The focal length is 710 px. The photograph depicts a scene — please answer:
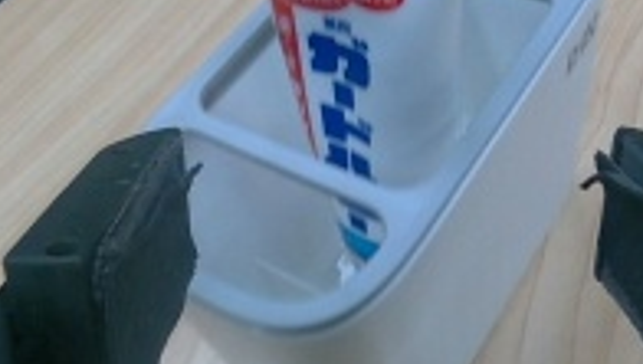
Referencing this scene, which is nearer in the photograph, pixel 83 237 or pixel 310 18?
pixel 83 237

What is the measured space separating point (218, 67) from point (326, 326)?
79 mm

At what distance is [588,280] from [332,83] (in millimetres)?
136

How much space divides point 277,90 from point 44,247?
13.1cm

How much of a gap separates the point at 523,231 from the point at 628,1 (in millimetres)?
165

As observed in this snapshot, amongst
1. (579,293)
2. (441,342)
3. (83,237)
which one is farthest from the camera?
(579,293)

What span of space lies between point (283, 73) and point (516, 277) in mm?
106

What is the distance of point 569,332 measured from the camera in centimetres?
23.9

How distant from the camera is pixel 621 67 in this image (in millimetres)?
304

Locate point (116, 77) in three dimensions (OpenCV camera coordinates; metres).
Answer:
(-0.106, -0.054, 0.374)

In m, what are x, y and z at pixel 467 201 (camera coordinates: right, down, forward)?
(0.034, 0.005, 0.163)

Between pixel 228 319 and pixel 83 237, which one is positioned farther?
pixel 228 319

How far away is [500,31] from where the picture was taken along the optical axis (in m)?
0.200

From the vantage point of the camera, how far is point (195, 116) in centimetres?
18.2

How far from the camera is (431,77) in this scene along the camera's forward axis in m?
0.153

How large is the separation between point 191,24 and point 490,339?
0.777 feet

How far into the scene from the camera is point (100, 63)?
384mm

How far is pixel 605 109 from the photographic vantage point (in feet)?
0.960

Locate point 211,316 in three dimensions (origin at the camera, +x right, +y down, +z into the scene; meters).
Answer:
(-0.024, 0.030, 0.157)

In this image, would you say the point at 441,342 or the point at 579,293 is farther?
the point at 579,293

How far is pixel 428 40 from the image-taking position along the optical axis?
0.478ft

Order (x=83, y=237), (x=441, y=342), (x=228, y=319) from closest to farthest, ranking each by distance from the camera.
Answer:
(x=83, y=237), (x=228, y=319), (x=441, y=342)

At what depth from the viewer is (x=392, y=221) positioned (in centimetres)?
15.3
